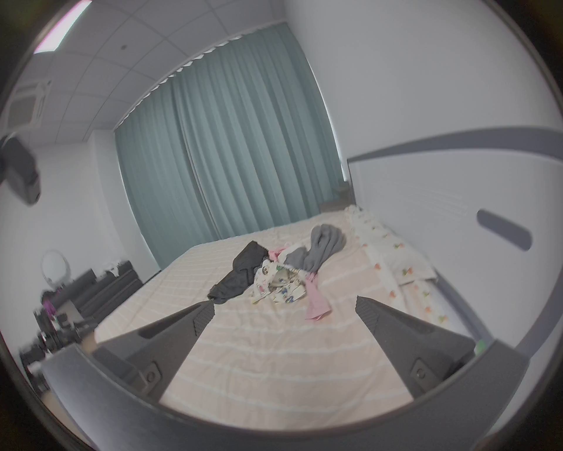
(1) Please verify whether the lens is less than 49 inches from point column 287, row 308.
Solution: yes
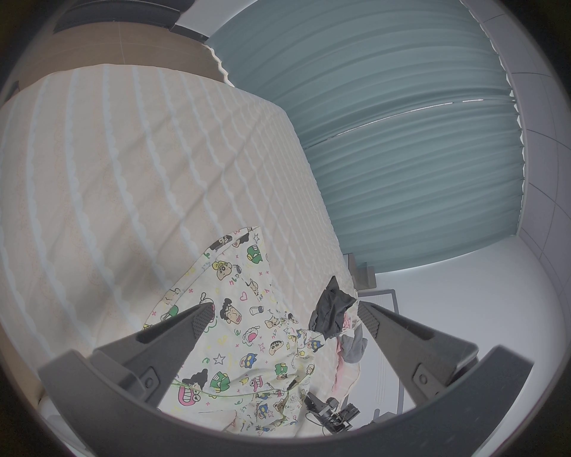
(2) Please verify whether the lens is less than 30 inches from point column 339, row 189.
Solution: no
